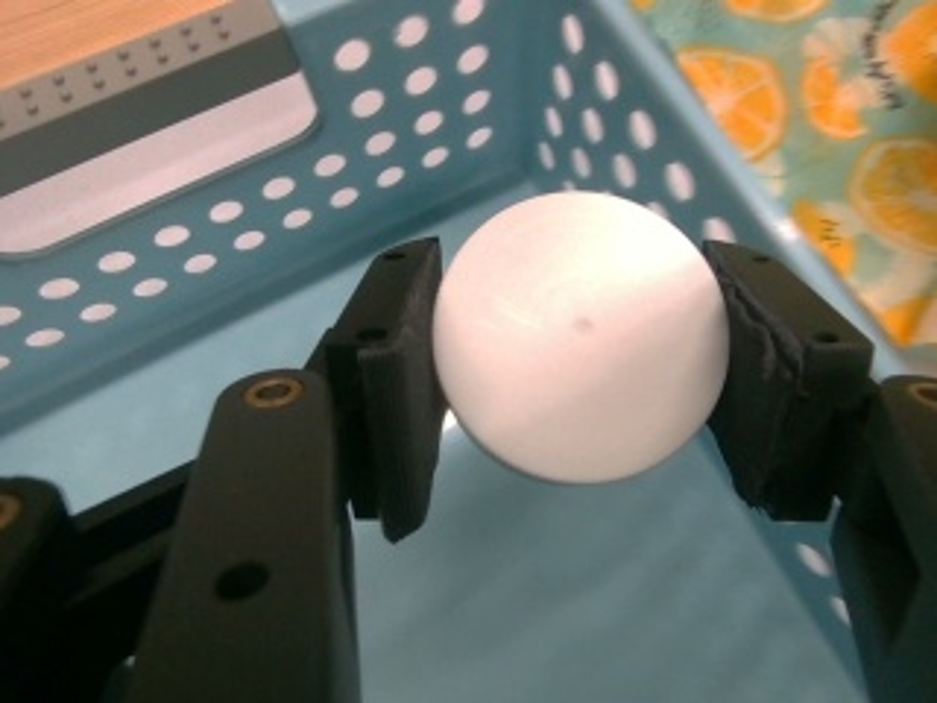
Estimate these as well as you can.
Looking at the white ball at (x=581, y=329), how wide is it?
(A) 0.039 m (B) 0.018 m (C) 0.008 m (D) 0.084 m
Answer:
A
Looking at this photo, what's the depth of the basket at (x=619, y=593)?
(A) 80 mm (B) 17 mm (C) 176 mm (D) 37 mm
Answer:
C
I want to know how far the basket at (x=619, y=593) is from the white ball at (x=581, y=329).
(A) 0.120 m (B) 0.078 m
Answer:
A
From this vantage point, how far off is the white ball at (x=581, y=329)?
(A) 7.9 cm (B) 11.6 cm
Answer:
A
